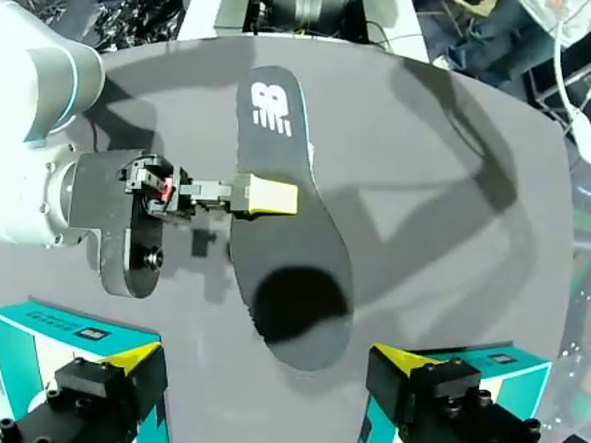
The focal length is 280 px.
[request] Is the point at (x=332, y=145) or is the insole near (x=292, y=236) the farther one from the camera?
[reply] The point at (x=332, y=145)
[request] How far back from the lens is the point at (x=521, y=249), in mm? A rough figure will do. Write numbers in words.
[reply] Four hundred ninety-five millimetres
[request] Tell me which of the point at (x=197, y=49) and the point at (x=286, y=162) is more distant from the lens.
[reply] The point at (x=197, y=49)
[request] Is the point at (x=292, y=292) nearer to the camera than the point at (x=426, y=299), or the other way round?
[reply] The point at (x=292, y=292)
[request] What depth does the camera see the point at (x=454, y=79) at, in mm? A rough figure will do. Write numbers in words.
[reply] Five hundred twenty-four millimetres
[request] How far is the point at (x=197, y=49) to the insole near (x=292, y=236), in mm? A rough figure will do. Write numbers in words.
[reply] Five hundred twelve millimetres
